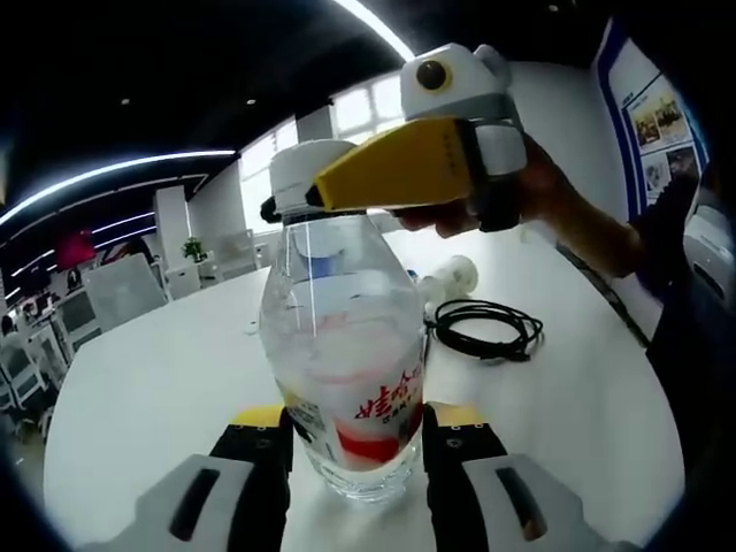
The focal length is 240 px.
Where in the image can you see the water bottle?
(344, 391)

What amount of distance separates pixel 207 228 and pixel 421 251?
608.5 cm

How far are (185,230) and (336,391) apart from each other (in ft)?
21.28

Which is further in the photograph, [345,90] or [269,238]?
[269,238]

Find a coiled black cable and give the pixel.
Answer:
(488, 332)

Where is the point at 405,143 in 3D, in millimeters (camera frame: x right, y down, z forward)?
(12, -44, 62)

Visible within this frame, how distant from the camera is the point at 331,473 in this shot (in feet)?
0.28

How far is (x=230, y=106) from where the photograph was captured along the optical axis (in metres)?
2.27

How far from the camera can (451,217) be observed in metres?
0.15

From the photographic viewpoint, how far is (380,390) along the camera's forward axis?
67 mm

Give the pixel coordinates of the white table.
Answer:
(150, 391)

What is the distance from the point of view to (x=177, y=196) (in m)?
4.28

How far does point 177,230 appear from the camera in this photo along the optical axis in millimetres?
4402

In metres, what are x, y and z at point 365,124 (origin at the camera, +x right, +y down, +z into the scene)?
(-0.006, -2.078, 2.508)

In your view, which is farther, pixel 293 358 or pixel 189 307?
pixel 189 307

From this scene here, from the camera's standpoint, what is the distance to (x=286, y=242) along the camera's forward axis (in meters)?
0.07

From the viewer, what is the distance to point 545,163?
0.12 m

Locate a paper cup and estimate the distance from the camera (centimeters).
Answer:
(449,281), 35.8 centimeters

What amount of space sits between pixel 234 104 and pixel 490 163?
3856 mm

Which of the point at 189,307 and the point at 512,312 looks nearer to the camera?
the point at 512,312

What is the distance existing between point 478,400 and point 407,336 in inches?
6.17
